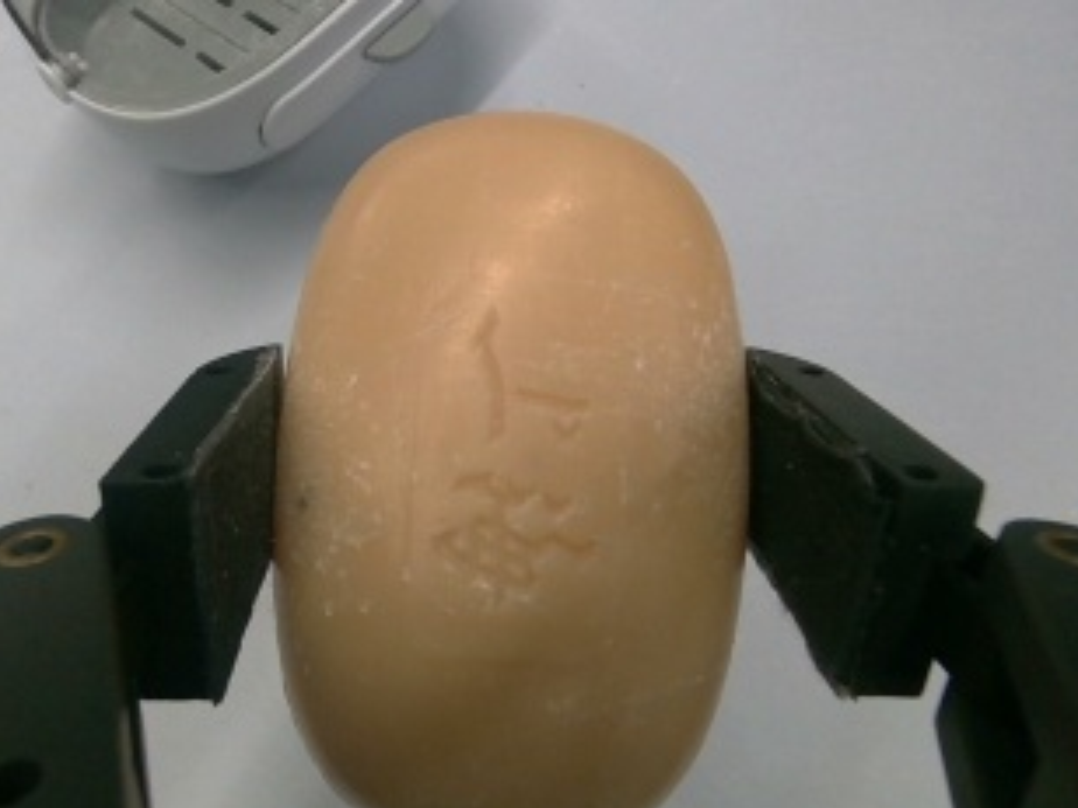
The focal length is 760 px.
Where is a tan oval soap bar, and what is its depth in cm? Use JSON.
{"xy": [512, 445], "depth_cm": 8.2}
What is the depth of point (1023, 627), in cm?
6.3
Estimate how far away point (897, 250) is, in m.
0.215
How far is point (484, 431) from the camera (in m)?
0.082
